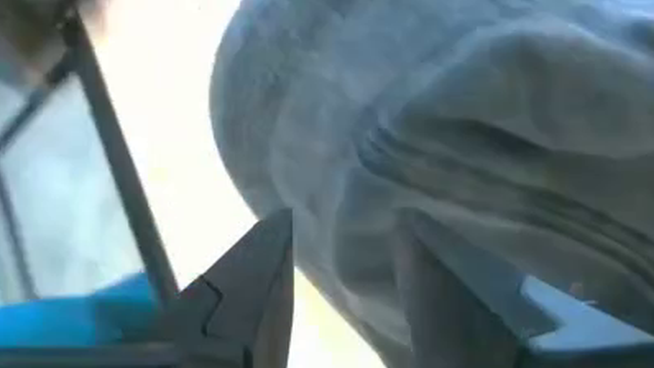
How far does the camera sit from point x=460, y=303?
Roughly 77 mm.

How far does the camera sit from point x=186, y=96?
Roughly 257 mm.

How far does the camera sit from point x=189, y=58?
Roughly 254 mm.

How far does the camera sit from point x=452, y=321?
Roughly 80 mm.

